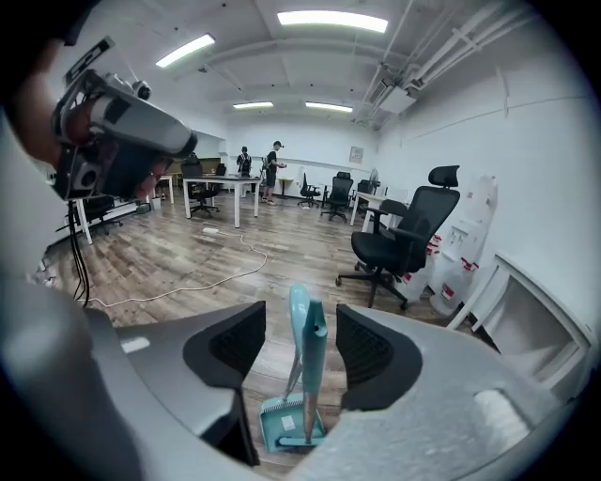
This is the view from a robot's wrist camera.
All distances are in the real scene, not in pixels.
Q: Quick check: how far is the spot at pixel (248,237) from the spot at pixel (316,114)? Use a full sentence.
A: The spot at pixel (316,114) lies at a distance from the spot at pixel (248,237) of about 4.75 meters.
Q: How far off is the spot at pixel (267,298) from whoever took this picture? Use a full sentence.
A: The spot at pixel (267,298) sits 1.01 meters from the camera.
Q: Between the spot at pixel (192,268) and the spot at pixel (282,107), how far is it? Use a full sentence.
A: The estimated distance from the spot at pixel (192,268) to the spot at pixel (282,107) is 5.24 meters.
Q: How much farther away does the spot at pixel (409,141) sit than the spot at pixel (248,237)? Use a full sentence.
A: How much farther the spot at pixel (409,141) is than the spot at pixel (248,237) from the camera: 0.30 meters.
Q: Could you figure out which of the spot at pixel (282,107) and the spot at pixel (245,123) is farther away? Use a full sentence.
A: Of the spot at pixel (282,107) and the spot at pixel (245,123), the more remote from the camera is the spot at pixel (245,123).
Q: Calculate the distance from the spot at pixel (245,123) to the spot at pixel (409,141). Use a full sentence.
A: A straight line from the spot at pixel (245,123) to the spot at pixel (409,141) would be 5.41 meters long.
